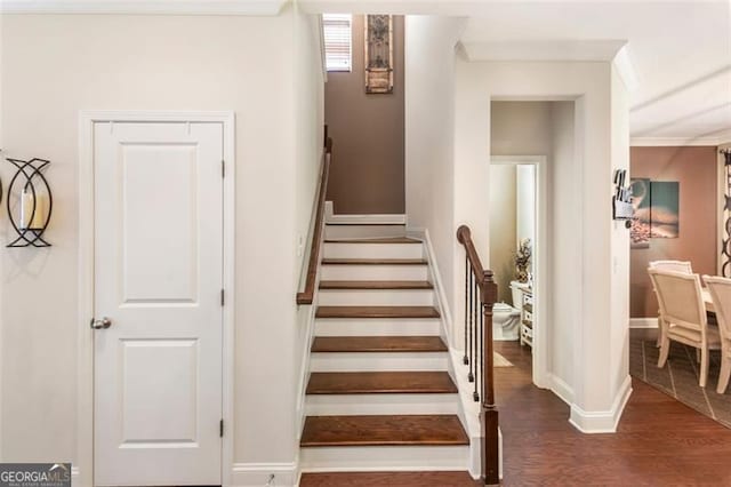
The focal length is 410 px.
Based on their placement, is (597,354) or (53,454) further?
(597,354)

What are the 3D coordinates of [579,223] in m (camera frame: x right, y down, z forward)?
(1.59, -0.15, 3.02)

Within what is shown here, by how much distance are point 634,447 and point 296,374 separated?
226 cm

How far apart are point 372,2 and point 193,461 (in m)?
2.75

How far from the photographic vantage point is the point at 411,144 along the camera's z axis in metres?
4.73

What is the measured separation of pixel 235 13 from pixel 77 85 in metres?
0.97

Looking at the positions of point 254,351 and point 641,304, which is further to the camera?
point 641,304

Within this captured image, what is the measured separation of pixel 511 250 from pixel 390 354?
3.68m

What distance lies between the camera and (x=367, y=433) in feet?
8.06

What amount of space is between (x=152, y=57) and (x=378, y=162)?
3.51 meters

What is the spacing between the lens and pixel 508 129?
3494 millimetres

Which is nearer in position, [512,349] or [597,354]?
[597,354]

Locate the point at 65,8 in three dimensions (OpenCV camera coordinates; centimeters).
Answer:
(-164, -129, 223)

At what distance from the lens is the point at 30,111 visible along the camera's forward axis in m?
2.25

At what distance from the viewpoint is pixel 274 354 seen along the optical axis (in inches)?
90.4

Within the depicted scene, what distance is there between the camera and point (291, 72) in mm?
2293

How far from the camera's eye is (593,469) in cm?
243

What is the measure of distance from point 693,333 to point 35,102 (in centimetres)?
548

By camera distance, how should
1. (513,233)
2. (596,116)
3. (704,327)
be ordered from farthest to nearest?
(513,233) → (704,327) → (596,116)

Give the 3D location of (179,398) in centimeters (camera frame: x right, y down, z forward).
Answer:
(-104, 87, 228)

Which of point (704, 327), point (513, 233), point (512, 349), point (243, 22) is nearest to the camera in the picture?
point (243, 22)

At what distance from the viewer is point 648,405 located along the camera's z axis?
3305 mm

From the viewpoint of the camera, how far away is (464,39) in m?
2.69
